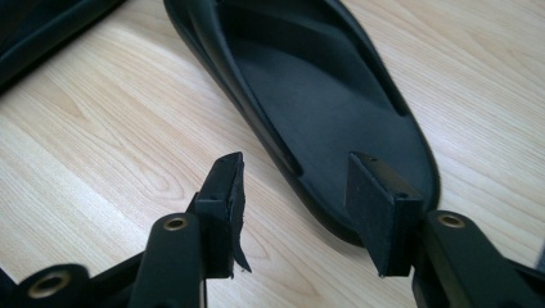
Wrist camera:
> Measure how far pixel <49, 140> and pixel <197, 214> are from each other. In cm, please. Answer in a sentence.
The vector from pixel <49, 140> to pixel <197, 214> has a length of 23.3 centimeters.
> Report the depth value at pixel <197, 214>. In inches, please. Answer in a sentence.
From where the picture was taken, pixel <197, 214> is about 2.9 inches away.
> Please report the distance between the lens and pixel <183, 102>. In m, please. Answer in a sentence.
The range from the camera to pixel <183, 102> is 0.232 meters.
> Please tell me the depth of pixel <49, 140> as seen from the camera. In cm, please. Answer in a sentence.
The estimated depth of pixel <49, 140> from the camera is 23.3 centimeters.
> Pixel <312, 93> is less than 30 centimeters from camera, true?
yes
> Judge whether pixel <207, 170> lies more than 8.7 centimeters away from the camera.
yes
